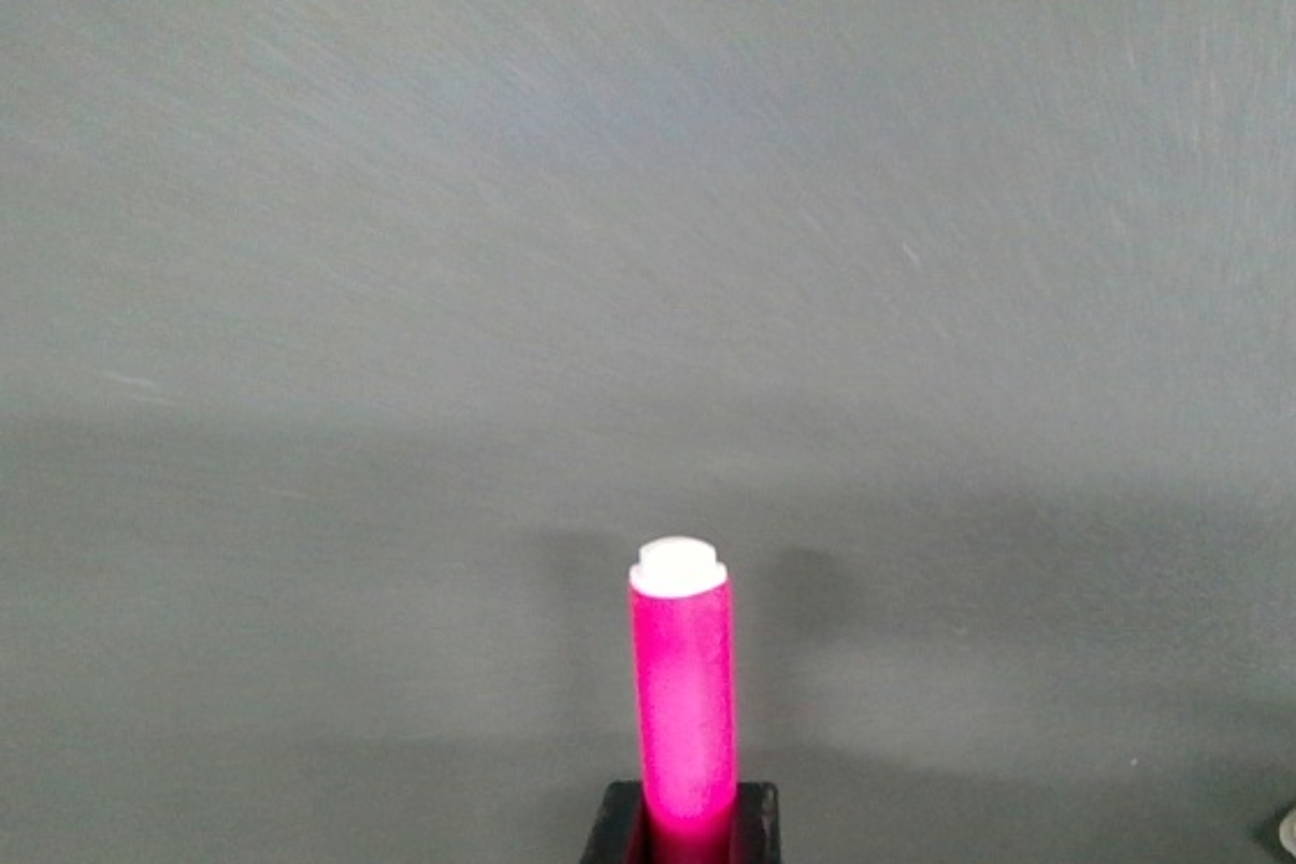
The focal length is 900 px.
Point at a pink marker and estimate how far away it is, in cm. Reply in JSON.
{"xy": [688, 700], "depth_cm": 12.8}
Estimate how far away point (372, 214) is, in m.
0.159
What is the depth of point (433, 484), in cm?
17.2
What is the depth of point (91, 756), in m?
0.189
